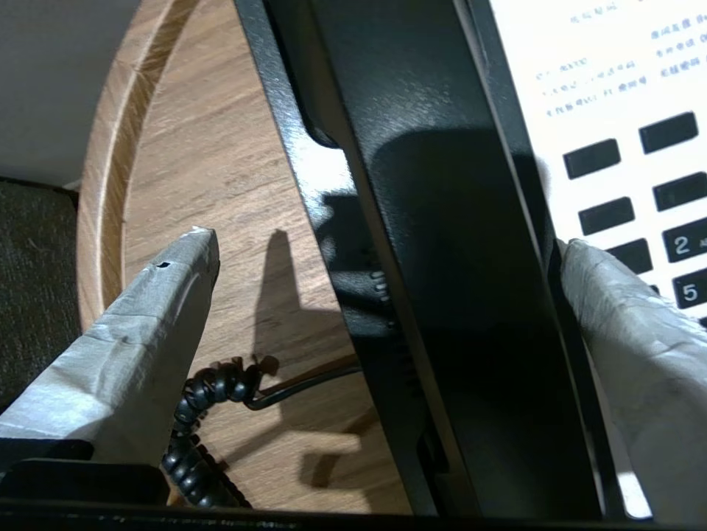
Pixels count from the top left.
range to the spot at pixel [633, 338] - 0.10 meters.
range to the spot at pixel [144, 99] - 0.19 meters.
range to the spot at pixel [577, 181] - 0.15 meters.
range to the spot at pixel [25, 313] - 0.52 meters.
